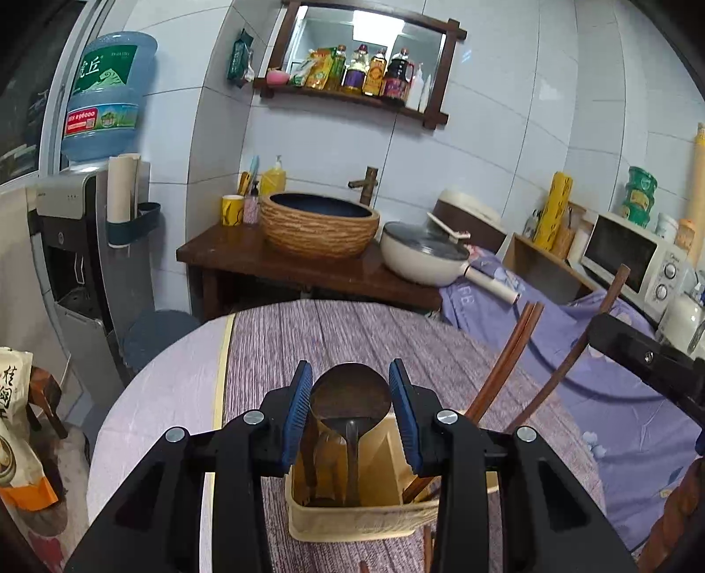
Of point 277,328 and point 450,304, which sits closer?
point 277,328

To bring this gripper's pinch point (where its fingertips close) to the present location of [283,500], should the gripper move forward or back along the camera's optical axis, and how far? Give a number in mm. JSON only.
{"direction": "forward", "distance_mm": 87}

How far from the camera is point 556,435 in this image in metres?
0.337

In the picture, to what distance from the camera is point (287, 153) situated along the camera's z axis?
959 mm

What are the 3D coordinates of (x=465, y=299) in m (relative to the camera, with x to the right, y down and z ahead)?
(0.341, 0.009, 0.759)

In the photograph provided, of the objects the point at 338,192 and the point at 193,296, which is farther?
the point at 338,192

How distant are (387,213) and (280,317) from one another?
77.1cm

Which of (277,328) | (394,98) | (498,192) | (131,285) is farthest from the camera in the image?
(498,192)

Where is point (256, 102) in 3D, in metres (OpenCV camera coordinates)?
(-0.391, -0.793, 0.843)

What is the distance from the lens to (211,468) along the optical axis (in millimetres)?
62

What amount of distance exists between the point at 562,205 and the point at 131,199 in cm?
151.6

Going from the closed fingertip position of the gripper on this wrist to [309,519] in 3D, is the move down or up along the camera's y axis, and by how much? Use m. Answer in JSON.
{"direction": "down", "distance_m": 0.088}

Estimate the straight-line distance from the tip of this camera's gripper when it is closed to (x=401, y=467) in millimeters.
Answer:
143

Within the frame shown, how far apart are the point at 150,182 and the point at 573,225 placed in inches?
63.10

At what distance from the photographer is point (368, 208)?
2.999ft

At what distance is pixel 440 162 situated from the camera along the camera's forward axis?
0.985m

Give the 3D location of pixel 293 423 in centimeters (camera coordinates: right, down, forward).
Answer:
(-1.9, 4.2, 8.1)

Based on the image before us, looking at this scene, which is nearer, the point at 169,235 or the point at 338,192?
the point at 169,235

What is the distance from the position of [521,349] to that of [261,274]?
655 millimetres

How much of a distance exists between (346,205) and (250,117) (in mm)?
567

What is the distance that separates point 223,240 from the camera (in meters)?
0.786

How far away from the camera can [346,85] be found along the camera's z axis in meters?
0.765

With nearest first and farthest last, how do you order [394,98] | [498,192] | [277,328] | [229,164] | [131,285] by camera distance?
[277,328], [131,285], [394,98], [229,164], [498,192]

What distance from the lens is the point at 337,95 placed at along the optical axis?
794 mm

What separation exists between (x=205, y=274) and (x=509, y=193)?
127.5cm

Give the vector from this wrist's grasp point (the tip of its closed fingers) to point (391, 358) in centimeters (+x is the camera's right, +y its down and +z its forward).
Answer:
(7.0, 7.4, 33.8)

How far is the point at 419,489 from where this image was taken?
180 millimetres
